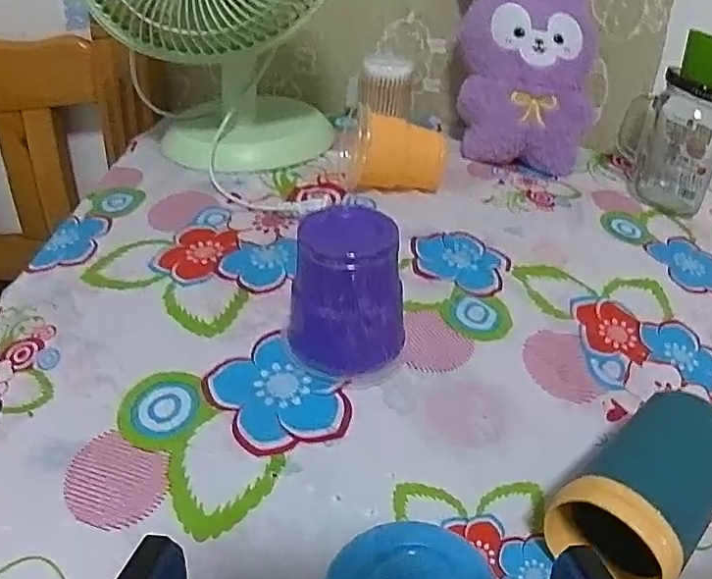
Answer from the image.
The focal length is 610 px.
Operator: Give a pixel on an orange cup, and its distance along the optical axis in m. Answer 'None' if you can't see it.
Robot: 397,154, 0.49m
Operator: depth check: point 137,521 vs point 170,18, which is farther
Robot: Farther: point 170,18
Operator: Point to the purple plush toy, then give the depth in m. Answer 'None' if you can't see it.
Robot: 530,66, 0.54m
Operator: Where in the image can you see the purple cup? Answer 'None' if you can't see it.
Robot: 348,306
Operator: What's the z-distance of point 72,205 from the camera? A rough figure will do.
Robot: That's 0.75m.
